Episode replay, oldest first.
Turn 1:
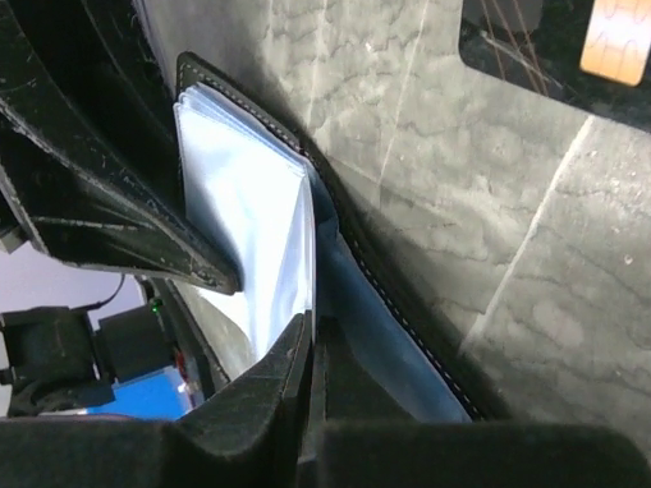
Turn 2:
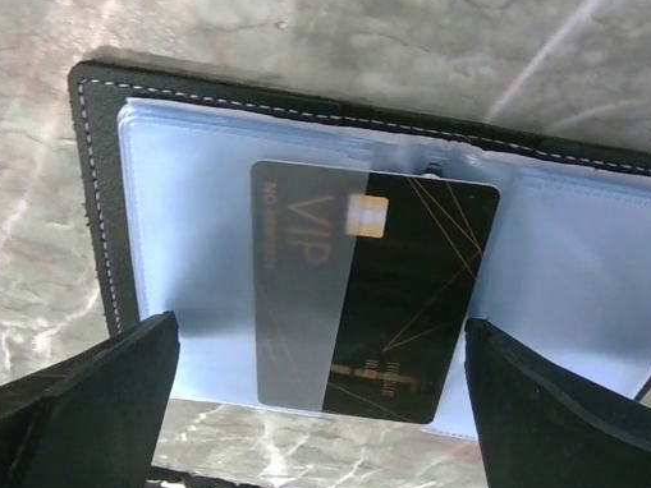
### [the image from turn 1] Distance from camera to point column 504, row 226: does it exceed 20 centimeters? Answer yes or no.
no

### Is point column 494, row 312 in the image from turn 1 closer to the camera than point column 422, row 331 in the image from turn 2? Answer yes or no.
yes

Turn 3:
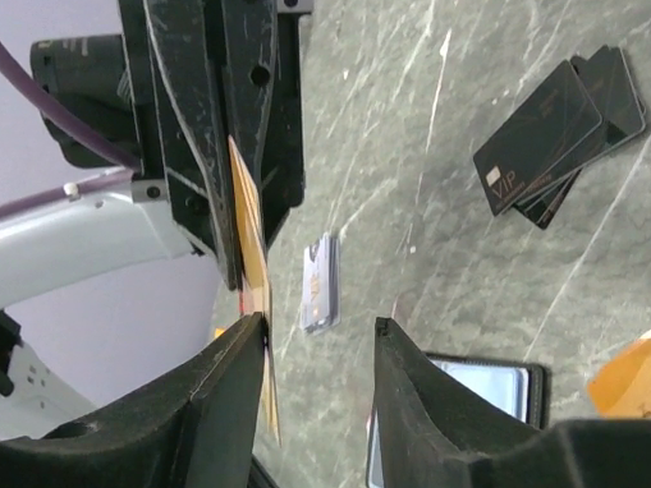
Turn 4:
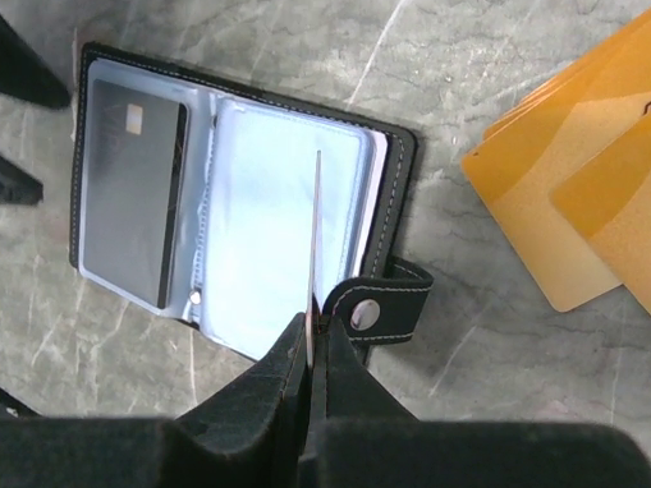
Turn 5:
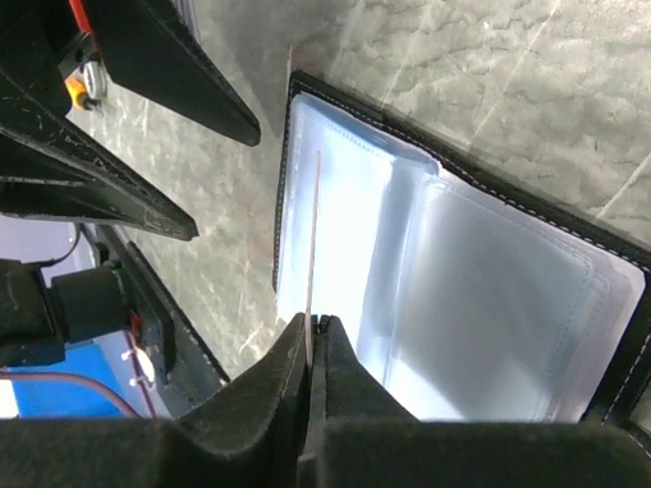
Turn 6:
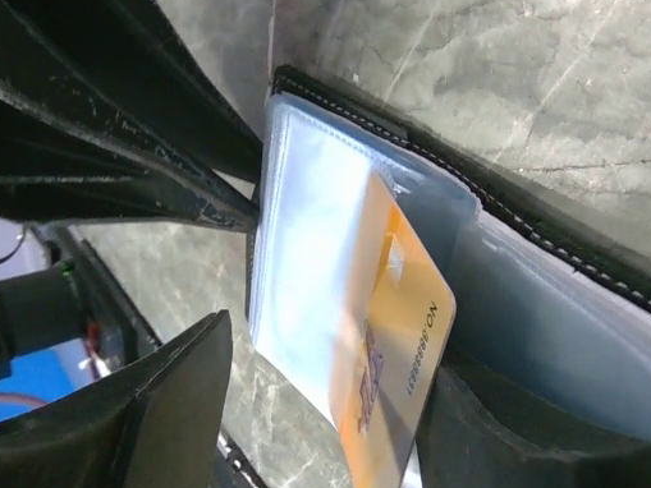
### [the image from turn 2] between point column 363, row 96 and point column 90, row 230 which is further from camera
point column 90, row 230

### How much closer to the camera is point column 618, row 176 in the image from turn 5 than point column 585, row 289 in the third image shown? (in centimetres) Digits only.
15.8

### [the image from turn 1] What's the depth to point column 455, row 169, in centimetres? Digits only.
10.4

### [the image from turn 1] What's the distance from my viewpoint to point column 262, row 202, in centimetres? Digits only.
17.6

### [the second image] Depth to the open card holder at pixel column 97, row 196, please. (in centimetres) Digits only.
13.8

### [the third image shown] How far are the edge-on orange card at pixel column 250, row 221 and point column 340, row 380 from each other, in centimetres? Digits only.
33.1

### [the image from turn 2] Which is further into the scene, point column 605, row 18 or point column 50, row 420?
point column 605, row 18

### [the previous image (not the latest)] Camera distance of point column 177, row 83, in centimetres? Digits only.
22.8

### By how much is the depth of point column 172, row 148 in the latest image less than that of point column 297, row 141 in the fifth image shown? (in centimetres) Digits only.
5.1

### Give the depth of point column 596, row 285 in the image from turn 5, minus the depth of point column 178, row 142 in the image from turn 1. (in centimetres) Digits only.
-7.8

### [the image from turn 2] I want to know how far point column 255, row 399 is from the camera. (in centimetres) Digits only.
17.2

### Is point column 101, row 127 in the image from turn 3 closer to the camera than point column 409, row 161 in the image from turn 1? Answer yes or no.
no

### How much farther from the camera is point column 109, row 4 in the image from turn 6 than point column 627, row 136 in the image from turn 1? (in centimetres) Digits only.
7.9

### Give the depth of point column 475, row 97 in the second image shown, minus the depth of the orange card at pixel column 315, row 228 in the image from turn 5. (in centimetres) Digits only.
-9.1

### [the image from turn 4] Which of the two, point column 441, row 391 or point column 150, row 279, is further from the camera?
point column 150, row 279

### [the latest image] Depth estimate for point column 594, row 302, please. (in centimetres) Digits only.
10.3

